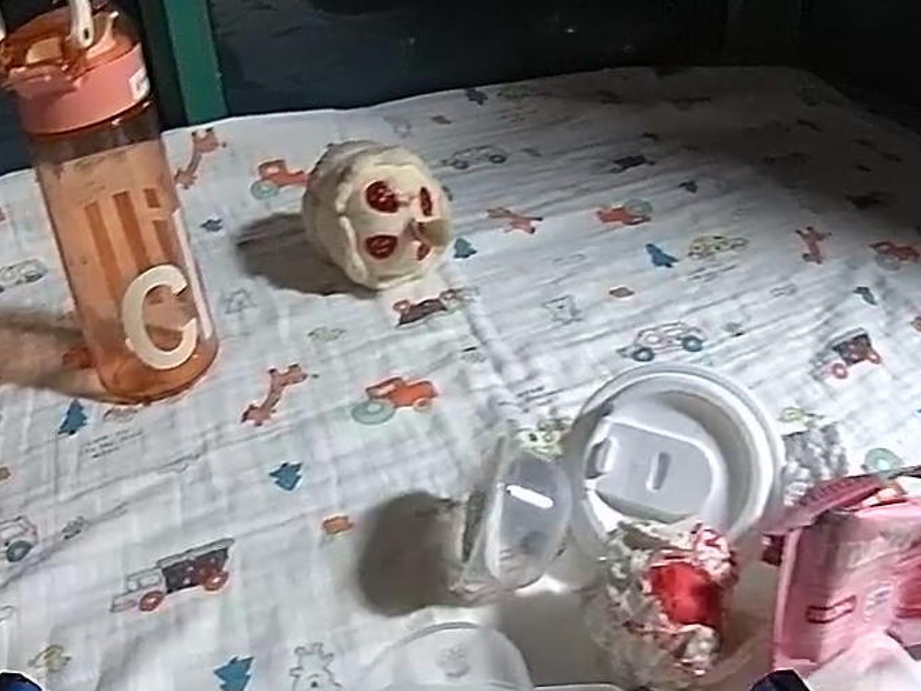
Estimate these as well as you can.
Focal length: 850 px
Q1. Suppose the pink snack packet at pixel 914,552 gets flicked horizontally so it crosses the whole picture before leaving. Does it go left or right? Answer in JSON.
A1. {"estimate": "left"}

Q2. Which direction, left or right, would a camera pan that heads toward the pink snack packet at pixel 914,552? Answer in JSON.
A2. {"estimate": "right"}

